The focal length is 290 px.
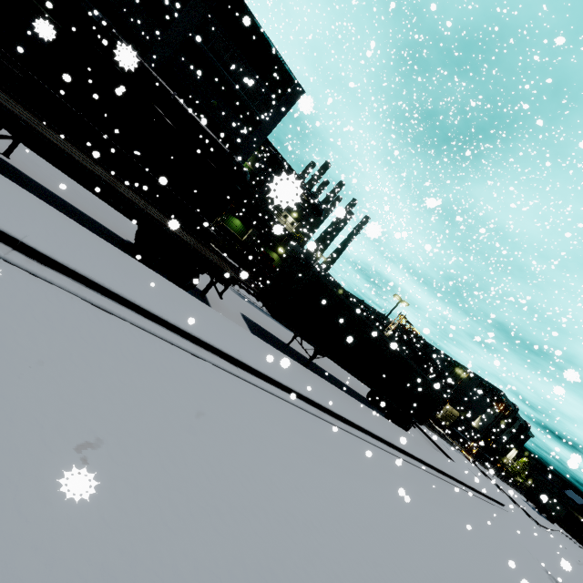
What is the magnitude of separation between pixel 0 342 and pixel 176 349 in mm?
3072

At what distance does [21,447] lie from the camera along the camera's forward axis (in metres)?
2.57

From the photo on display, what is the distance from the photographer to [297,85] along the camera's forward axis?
23.4 m

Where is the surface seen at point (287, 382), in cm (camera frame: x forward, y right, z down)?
(880, -12, 274)

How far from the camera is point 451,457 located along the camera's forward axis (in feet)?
80.4

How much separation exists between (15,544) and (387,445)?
42.2 feet

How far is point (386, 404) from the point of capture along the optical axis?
64.6ft

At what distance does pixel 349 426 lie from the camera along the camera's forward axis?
10.6m

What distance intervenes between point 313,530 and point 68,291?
561cm

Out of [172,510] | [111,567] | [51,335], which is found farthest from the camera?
[51,335]

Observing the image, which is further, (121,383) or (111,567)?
(121,383)

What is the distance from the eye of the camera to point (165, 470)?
345 centimetres

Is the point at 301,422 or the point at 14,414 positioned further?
the point at 301,422

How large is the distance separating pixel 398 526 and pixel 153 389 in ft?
21.2

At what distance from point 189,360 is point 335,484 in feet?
13.4

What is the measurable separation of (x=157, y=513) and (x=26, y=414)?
161 cm

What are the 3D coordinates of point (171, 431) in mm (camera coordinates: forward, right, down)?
(4062, -1669, 1949)

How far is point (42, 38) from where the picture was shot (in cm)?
1728

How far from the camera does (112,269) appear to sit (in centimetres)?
655

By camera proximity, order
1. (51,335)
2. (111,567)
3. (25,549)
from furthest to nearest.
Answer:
(51,335)
(111,567)
(25,549)

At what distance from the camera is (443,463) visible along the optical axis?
18422 mm

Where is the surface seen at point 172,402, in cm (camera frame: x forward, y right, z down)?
(460, -187, 175)
